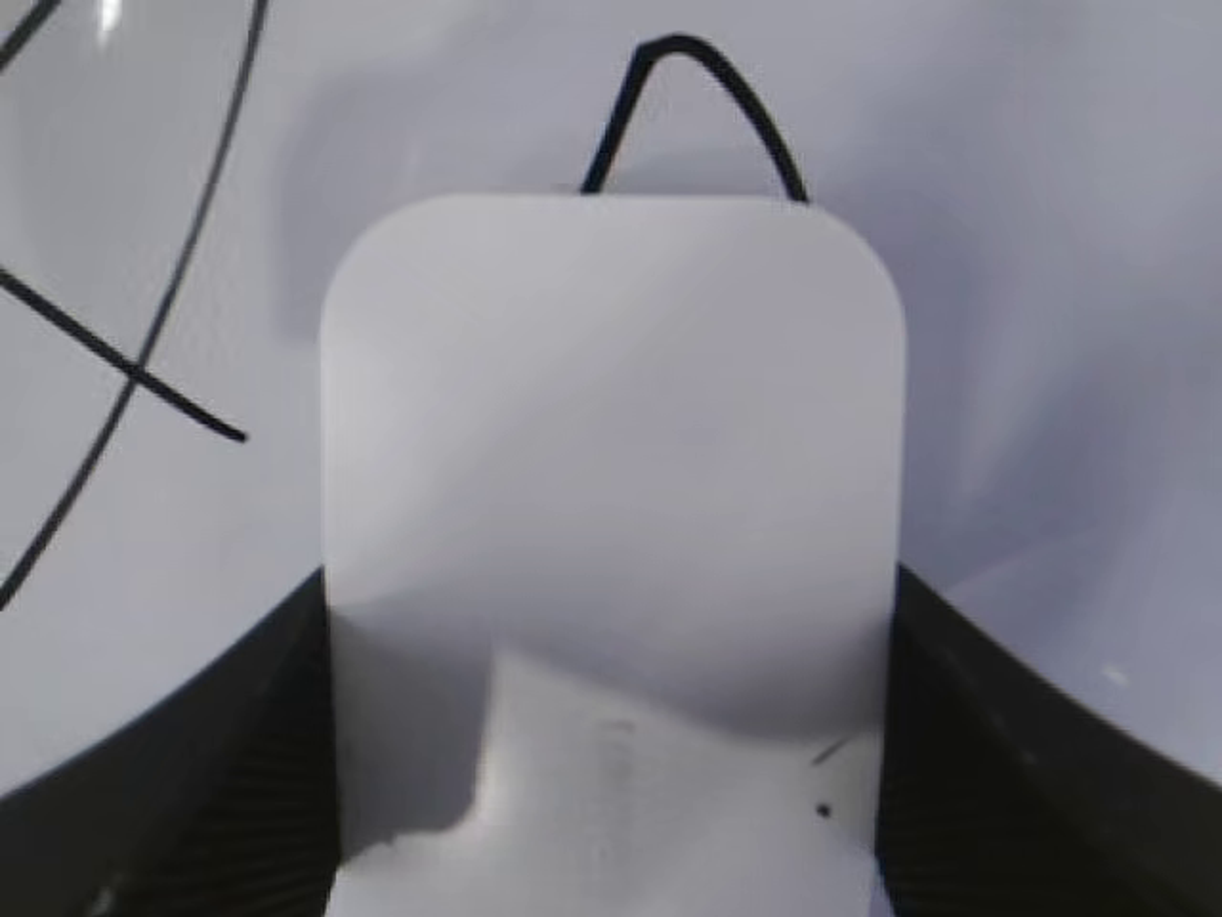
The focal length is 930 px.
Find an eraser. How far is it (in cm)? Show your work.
Position in the image: (611, 480)
Edge pixels: (325, 555), (896, 555)
Span in pixels = 896 − 325 = 571 px
Actual span ≈ 6.1 cm
Depth = focal length × actual span / span in pixels = 930 × 6.1 / 571 = 9.9 cm
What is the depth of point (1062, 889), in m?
0.069
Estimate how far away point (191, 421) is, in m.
0.129
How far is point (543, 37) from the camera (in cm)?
11.5
